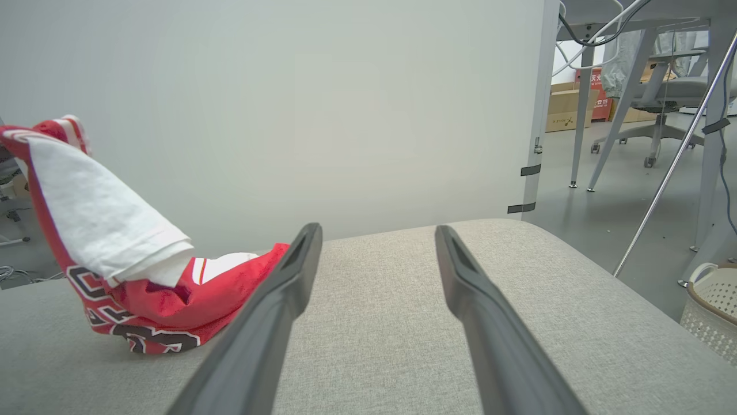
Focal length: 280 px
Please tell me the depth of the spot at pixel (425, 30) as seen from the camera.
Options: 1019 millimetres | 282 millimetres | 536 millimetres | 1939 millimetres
536 millimetres
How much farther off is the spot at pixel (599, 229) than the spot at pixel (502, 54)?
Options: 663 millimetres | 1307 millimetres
663 millimetres
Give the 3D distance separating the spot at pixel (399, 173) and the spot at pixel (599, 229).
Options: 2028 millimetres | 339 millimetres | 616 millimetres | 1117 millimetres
1117 millimetres
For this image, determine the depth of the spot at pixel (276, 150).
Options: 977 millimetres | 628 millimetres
628 millimetres
